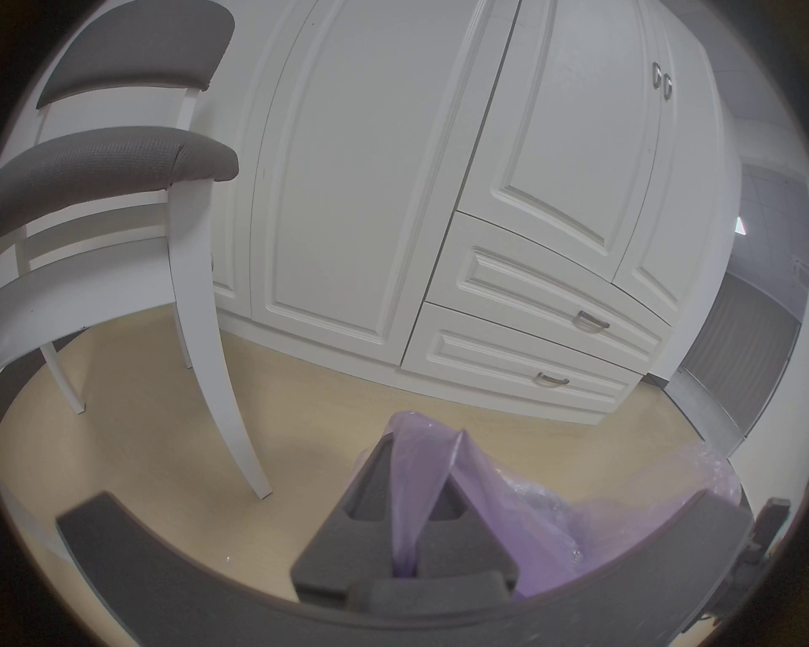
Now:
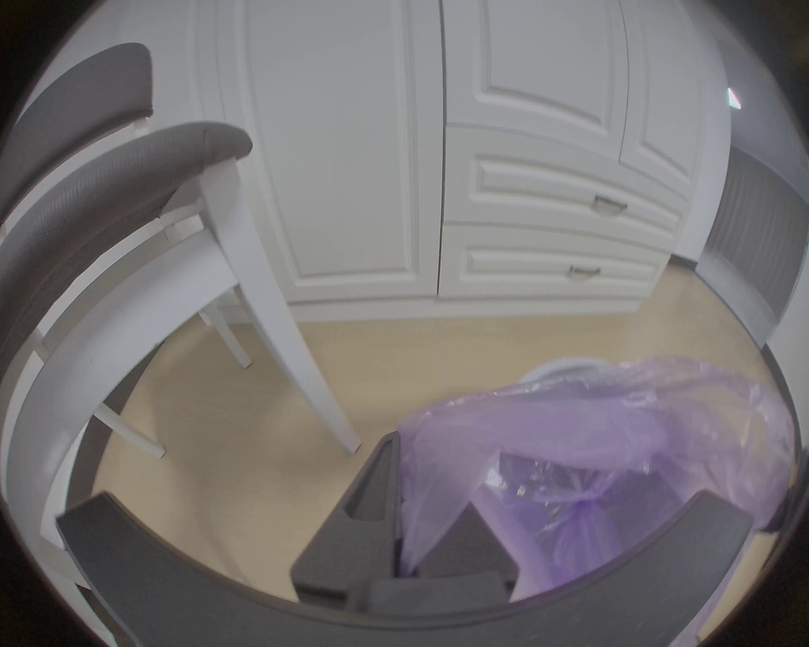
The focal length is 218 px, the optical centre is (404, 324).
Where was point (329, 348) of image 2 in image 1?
[276, 382]
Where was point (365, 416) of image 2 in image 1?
[284, 466]
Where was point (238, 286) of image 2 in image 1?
[175, 303]
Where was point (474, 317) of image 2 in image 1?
[431, 398]
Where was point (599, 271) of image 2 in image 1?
[568, 381]
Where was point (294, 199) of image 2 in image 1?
[295, 228]
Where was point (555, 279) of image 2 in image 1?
[521, 381]
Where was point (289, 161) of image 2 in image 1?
[303, 191]
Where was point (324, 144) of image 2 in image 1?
[339, 188]
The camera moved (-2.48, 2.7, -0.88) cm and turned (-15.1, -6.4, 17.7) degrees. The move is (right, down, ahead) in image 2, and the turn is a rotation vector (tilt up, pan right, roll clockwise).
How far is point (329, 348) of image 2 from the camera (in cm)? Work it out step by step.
Match in image 1: (276, 382)
Lens distortion: too large to triangulate
Depth ≈ 53.3 cm
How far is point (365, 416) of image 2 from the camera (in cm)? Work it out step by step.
Match in image 1: (284, 466)
Lens distortion: too large to triangulate
Depth ≈ 40.0 cm
